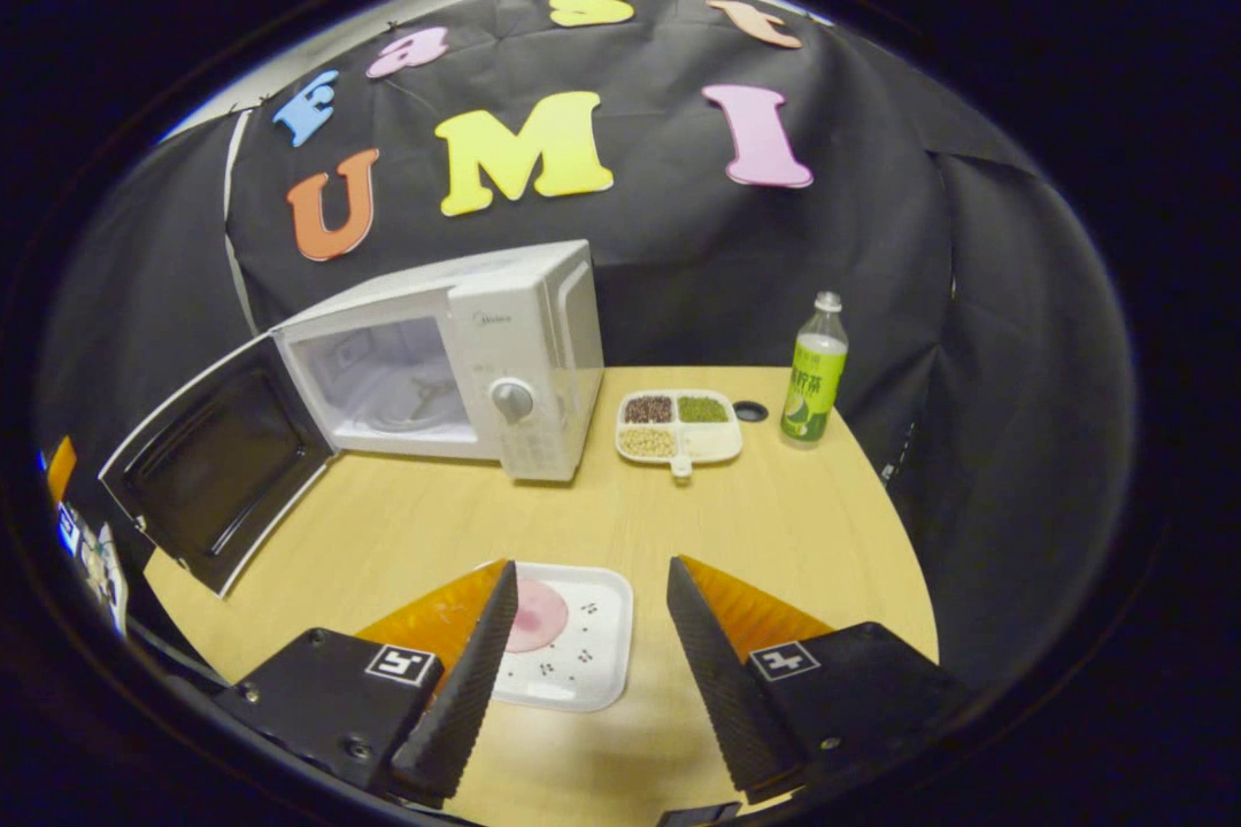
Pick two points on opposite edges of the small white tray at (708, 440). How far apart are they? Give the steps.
Real size ≈ 16.2 cm
Edges: (615, 433), (740, 433)
Size in the image = 740 − 615 = 125 px
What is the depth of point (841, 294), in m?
0.561
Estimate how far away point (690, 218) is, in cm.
55.7
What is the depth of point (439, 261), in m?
0.625
